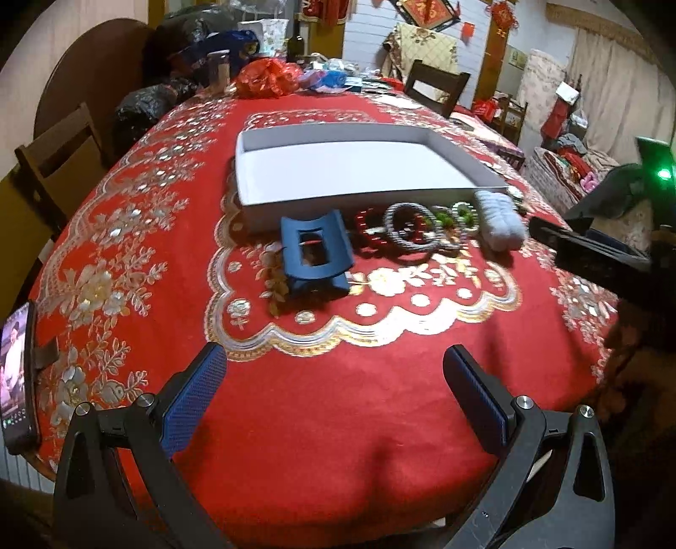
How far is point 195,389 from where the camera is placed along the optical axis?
0.269 ft

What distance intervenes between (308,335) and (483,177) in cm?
35.0

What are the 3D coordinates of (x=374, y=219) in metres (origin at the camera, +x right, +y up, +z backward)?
(0.041, 0.059, -0.258)

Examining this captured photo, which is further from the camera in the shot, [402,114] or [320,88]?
[320,88]

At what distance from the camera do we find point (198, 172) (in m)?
0.312

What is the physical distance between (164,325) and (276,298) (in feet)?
0.302

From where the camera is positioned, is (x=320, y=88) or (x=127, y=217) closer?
(x=127, y=217)

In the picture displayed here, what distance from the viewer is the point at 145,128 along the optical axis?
0.610m

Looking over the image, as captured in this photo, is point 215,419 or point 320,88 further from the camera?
point 320,88

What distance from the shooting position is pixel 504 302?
20.4 centimetres

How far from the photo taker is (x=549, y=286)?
22.2 centimetres

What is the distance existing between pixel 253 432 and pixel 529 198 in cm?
51.6

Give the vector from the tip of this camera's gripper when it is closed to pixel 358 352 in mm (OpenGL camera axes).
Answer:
(16, -15, -38)

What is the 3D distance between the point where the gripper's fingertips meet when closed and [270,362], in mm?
54

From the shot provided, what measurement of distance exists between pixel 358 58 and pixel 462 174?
2.755 meters

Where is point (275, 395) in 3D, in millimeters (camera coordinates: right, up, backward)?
(-36, -73, -146)

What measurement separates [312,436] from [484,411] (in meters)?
0.100

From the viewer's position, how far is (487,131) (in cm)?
183.1

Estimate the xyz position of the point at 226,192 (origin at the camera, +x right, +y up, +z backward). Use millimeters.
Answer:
(-128, 101, -280)

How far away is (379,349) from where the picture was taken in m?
0.171

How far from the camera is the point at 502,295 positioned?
0.209 meters

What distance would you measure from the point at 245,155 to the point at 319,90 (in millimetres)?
512

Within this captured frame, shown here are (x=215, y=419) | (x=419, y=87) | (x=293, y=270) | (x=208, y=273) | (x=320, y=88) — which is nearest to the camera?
(x=215, y=419)

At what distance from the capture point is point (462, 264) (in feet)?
0.753

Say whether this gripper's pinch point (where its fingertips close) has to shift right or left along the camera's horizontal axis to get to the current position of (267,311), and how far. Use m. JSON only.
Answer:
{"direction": "left", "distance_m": 0.048}

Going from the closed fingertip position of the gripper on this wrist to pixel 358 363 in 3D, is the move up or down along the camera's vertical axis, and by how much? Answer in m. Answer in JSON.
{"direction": "down", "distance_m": 0.021}

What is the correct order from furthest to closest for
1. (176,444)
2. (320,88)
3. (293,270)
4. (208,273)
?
(320,88) → (208,273) → (293,270) → (176,444)
